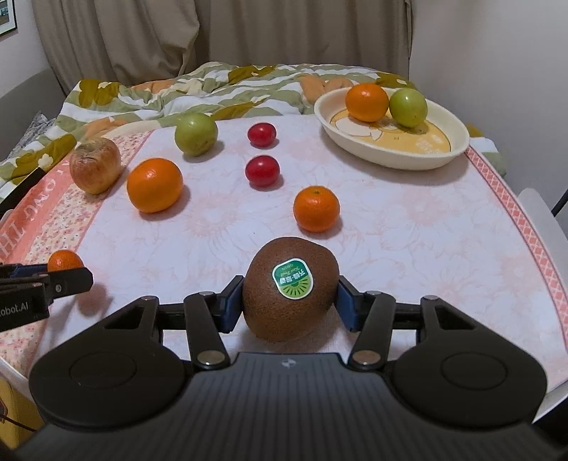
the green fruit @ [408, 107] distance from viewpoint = 29.7cm
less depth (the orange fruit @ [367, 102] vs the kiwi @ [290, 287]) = the kiwi
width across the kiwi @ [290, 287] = 4.4cm
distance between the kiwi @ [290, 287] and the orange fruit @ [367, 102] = 28.3cm
